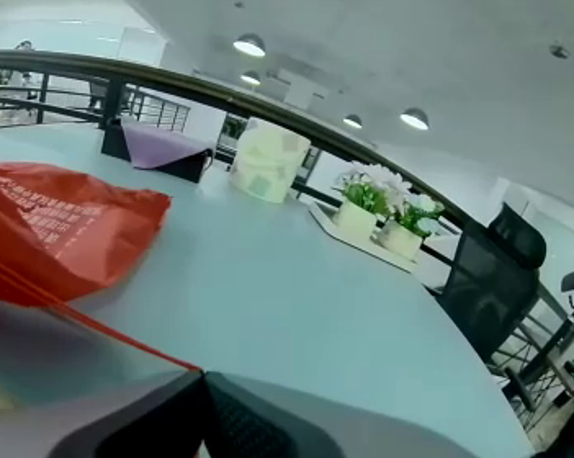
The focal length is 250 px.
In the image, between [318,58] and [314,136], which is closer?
[314,136]

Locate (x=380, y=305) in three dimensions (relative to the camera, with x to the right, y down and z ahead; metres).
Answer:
(0.155, 0.119, 0.399)

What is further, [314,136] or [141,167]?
[314,136]

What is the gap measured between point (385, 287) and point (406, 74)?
207.16 inches

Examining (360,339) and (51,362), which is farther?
(360,339)

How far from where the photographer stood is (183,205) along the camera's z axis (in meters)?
0.384

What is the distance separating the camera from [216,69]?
5.583 meters

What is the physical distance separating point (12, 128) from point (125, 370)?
739 mm

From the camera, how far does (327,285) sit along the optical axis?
368mm

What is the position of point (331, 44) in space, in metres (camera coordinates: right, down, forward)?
(1.018, -3.453, 4.315)

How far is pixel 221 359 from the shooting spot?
6.38 inches

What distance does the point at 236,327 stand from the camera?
19.9 centimetres

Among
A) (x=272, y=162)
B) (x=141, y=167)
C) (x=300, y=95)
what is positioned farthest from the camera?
(x=300, y=95)

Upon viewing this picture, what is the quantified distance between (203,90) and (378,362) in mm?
881

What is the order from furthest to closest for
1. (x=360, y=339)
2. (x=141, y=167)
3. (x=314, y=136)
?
(x=314, y=136), (x=141, y=167), (x=360, y=339)

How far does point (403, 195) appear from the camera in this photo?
61.3 centimetres

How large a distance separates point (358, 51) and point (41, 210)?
18.023ft

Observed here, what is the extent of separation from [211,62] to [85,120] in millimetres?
6160

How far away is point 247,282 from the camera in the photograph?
27.3 centimetres

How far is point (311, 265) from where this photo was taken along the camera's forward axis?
40.2 centimetres

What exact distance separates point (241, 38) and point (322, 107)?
3329 millimetres

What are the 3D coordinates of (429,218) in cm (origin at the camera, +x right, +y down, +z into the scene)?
(37.0, -3.1, 64.0)

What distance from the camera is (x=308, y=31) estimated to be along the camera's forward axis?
13.315 feet
